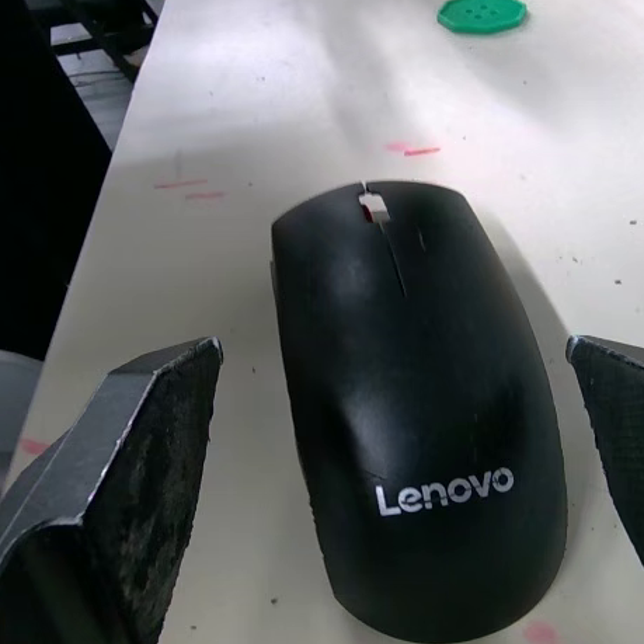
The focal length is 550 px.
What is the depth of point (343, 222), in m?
0.146
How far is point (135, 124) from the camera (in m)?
0.256
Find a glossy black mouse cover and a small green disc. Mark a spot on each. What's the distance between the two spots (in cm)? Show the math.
Glossy black mouse cover: pixel (424, 418), depth: about 10.8 cm
Small green disc: pixel (474, 14), depth: about 29.0 cm
Offset in the image plane: about 18.8 cm
Depth offset = 29.0 - 10.8 = 18.2 cm
Straight-line distance = sqrt(offset in the image plane^2 + depth offset^2) = sqrt(18.8^2 + 18.2^2) = 26.2 cm
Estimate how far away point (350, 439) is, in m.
0.110
